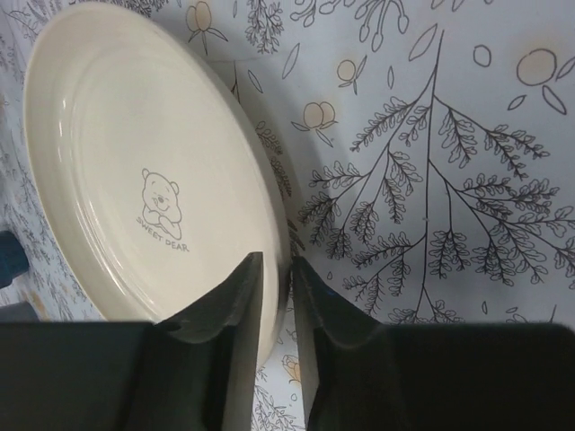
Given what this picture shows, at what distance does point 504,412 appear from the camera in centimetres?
2.9

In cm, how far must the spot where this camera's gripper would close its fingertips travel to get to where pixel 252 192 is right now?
3.3

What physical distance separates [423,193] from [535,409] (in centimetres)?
9.8

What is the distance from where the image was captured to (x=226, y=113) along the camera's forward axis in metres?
0.132

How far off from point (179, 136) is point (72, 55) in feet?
0.238

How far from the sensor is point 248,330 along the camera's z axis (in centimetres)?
7.8

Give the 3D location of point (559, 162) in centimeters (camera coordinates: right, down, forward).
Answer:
(7.7, -1.6, 9.7)

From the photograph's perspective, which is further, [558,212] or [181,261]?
[181,261]

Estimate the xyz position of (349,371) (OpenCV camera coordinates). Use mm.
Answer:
(9, 19, 44)

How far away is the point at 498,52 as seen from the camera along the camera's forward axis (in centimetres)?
9.6

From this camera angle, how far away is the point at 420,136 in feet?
0.376

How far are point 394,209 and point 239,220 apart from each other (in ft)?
0.242

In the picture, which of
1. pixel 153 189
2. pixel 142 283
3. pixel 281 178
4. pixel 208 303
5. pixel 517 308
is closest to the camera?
pixel 208 303

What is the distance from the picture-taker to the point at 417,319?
0.138 meters

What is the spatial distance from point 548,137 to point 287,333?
0.456 ft

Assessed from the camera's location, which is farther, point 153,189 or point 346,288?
point 153,189

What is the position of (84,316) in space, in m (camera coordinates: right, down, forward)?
(-0.190, 0.095, 0.339)

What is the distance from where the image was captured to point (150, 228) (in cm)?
21.3

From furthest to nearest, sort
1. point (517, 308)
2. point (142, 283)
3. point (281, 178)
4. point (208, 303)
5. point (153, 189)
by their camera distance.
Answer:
point (142, 283) → point (153, 189) → point (281, 178) → point (517, 308) → point (208, 303)

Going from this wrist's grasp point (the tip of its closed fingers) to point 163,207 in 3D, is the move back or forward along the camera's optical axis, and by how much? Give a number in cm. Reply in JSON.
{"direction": "forward", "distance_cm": 4.9}

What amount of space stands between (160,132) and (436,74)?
130mm

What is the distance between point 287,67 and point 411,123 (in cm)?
5.1

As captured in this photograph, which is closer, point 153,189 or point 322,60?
point 322,60

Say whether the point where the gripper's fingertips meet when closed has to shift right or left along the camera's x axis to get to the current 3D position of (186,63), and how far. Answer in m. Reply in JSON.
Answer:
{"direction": "left", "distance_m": 0.036}

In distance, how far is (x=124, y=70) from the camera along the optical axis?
6.87 inches

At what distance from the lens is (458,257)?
121mm

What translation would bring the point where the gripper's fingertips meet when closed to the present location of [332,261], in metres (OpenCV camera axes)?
(0.024, 0.000, 0.002)
